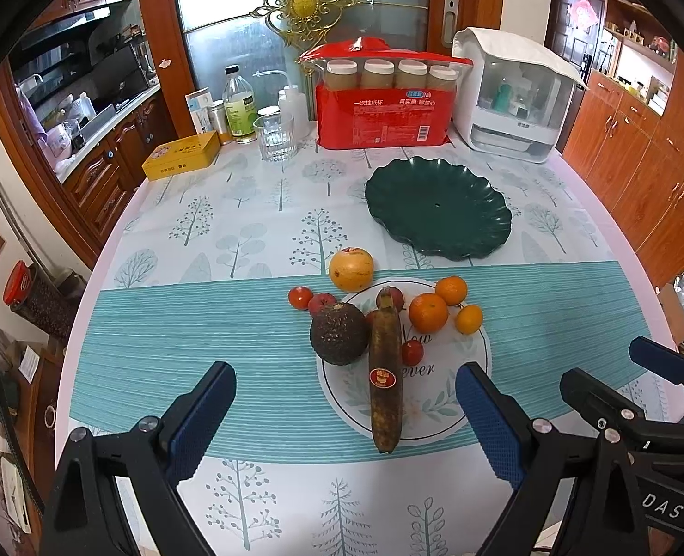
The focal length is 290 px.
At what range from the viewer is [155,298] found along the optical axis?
0.360 meters

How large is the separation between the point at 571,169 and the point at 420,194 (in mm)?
558

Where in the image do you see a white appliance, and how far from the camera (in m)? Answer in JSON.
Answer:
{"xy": [514, 94], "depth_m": 0.444}

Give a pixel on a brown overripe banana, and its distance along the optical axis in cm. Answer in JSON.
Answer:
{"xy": [383, 372], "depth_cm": 26.0}

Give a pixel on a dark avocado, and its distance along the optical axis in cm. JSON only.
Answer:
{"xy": [339, 333], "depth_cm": 25.9}

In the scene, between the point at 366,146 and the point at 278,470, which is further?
the point at 366,146

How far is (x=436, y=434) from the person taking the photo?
25.3 centimetres

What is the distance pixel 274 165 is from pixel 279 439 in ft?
1.615

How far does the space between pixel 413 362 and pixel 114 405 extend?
0.394 meters

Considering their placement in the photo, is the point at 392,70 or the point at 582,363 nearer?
the point at 582,363

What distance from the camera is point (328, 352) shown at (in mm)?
265

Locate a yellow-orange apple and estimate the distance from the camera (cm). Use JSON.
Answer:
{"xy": [351, 268], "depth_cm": 32.0}

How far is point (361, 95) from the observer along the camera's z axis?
0.443 meters

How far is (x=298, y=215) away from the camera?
44.3 cm

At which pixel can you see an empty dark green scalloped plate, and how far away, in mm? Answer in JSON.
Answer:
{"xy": [438, 207], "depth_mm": 439}

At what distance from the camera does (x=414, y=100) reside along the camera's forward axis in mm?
464

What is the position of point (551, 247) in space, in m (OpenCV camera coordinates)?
(0.365, -0.057, 0.398)

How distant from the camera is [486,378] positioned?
9.4cm

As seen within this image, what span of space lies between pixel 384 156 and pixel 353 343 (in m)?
0.429

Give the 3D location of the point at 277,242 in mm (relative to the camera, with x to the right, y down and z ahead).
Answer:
(-94, -52, 411)

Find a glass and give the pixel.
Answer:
(275, 136)

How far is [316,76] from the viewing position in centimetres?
43.0

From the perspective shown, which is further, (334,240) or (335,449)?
(334,240)
